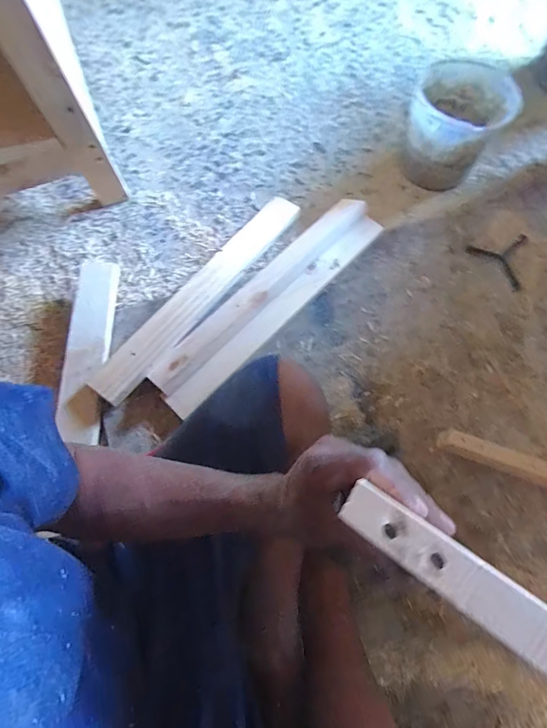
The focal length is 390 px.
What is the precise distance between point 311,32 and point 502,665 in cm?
149.8

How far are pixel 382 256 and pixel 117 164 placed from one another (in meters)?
0.649

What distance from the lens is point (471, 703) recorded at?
559 mm

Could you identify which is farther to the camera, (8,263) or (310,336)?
(8,263)

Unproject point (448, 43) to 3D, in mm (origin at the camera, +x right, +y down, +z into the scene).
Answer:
(509, -935, 1070)

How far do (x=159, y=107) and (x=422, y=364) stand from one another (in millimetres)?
900

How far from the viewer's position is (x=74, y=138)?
70.1 centimetres

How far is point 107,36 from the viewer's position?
103.0cm

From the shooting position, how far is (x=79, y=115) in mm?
697

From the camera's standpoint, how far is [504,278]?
771 millimetres

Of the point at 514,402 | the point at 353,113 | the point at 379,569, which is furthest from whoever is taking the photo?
the point at 353,113

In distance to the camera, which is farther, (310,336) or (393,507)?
(310,336)

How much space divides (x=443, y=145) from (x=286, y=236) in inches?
14.61

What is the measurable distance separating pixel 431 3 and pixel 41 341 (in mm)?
1497

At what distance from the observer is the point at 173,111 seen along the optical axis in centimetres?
95.7

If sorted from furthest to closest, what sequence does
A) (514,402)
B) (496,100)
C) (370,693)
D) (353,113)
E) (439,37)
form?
(439,37) > (353,113) > (496,100) > (514,402) > (370,693)

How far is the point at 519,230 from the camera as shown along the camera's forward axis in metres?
0.801

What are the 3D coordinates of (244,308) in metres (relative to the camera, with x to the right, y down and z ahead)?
(-0.054, -0.106, 0.721)

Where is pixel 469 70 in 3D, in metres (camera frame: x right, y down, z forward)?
(0.430, -0.645, 0.807)

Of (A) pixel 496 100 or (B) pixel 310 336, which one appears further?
(A) pixel 496 100

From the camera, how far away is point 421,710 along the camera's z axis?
54.9cm

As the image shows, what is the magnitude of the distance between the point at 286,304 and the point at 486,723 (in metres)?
0.695

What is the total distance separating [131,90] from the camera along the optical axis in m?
0.993
